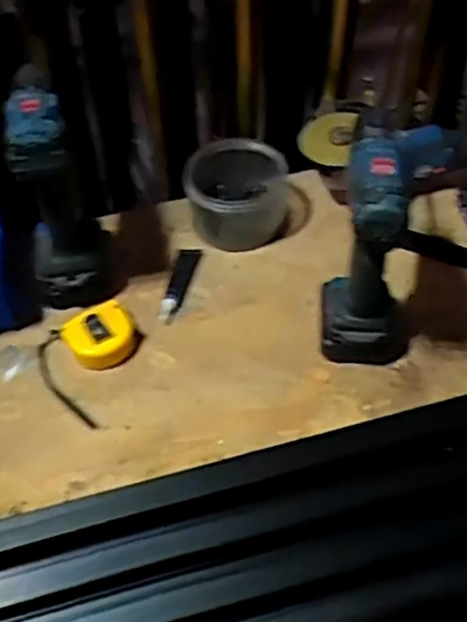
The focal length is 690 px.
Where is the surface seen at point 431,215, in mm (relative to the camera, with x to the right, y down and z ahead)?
(231, -112, 815)

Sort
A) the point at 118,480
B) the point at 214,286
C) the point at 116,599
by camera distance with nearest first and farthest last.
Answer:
1. the point at 116,599
2. the point at 118,480
3. the point at 214,286

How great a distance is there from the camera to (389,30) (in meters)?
2.232

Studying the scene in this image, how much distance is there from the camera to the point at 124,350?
689 mm

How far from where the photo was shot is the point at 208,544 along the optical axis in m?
0.563

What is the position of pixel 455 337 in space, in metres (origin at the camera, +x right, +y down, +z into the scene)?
(0.227, 0.027, 0.714)

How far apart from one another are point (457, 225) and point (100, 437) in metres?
0.473

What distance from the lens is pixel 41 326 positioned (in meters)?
0.724

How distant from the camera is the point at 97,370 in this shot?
2.262 ft

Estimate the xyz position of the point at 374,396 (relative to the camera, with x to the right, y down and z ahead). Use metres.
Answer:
(0.135, 0.082, 0.671)

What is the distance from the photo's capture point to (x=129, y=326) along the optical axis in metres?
0.704

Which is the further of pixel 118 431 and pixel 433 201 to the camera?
pixel 433 201

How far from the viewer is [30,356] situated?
27.59 inches

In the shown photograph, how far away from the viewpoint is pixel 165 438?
2.136ft

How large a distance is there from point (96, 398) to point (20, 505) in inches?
4.77

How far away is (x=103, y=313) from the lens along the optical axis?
0.706m

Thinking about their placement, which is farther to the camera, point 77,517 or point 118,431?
point 118,431

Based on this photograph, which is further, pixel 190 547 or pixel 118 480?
pixel 118 480

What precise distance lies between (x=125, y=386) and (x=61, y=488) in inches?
4.60

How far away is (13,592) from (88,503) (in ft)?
0.285

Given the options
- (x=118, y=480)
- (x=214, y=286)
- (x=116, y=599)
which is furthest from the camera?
(x=214, y=286)

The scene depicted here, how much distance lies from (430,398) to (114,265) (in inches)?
14.22

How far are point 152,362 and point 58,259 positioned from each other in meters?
0.144
